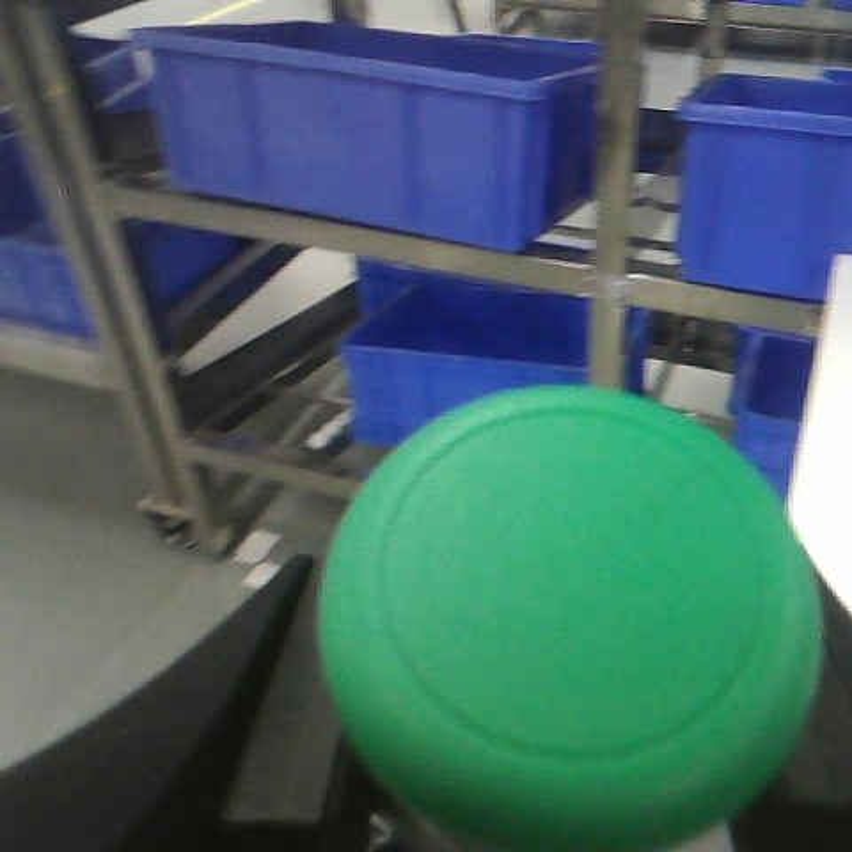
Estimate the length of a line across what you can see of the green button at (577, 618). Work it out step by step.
True span ≈ 4.4 cm
Edge pixels: (318, 618), (820, 618)
Span in pixels = 820 − 318 = 502 px
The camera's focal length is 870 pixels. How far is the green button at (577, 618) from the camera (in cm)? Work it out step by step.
Distance from the camera = focal length × true span / span in pixels = 870 × 4.4 / 502 = 7.6 cm
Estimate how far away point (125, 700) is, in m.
0.081
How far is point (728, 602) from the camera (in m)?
0.075
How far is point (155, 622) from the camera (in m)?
1.375
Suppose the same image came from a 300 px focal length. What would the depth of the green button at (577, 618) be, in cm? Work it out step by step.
Distance from the camera = focal length × true span / span in pixels = 300 × 4.4 / 502 = 2.6 cm
